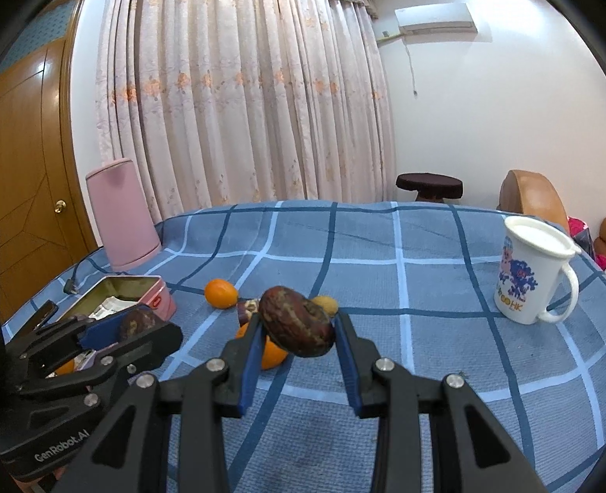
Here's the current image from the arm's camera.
Input: which one is more distant the point at (x=268, y=380) or the mottled brown fruit near (x=295, y=321)
A. the mottled brown fruit near (x=295, y=321) B. the point at (x=268, y=380)
Output: B
Input: Let me know the depth of the point at (x=186, y=348).
A. 40.7cm B. 79.4cm C. 20.9cm
Output: C
Input: Estimate the extra distance from the camera to the point at (x=379, y=209) compared with the point at (x=202, y=389).
A. 22.1cm B. 32.0cm
Output: B
Input: Is the point at (x=339, y=408) more than 6cm from where the picture was taken?
A. No B. Yes
Output: B
Input: Say the depth of the point at (x=404, y=213).
A. 16.8cm B. 36.0cm
Output: B
